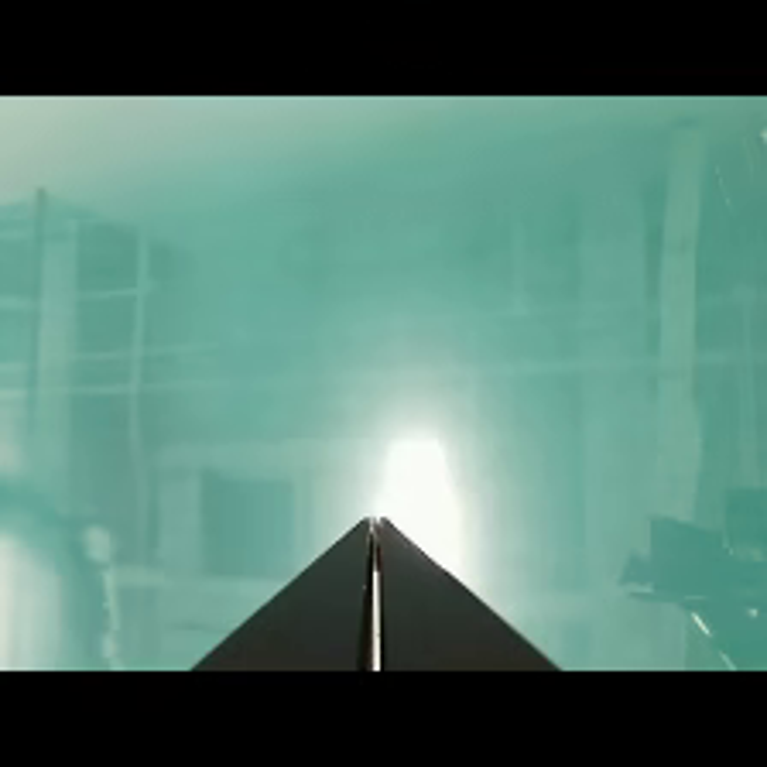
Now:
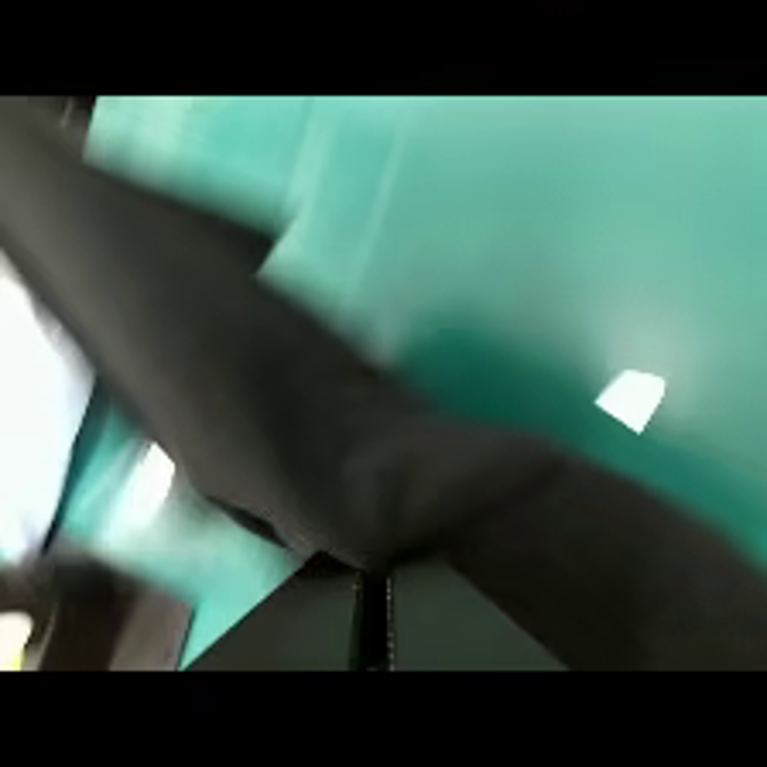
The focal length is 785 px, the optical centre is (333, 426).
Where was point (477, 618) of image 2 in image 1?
on the gripper
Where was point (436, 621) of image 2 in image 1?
on the gripper
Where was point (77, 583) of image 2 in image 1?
out of view
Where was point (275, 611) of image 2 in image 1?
on the gripper
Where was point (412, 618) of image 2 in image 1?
on the gripper
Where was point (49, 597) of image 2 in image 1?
out of view
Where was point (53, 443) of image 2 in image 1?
out of view
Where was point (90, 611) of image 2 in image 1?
out of view
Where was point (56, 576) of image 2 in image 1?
out of view
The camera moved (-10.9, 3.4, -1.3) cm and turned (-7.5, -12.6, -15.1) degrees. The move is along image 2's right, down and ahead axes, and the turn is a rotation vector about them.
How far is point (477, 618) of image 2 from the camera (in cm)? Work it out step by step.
In image 1: it moves with the camera, so can't triangulate
Depth ~ 11.6 cm
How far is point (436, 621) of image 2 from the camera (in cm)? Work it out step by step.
In image 1: it moves with the camera, so can't triangulate
Depth ~ 11.5 cm
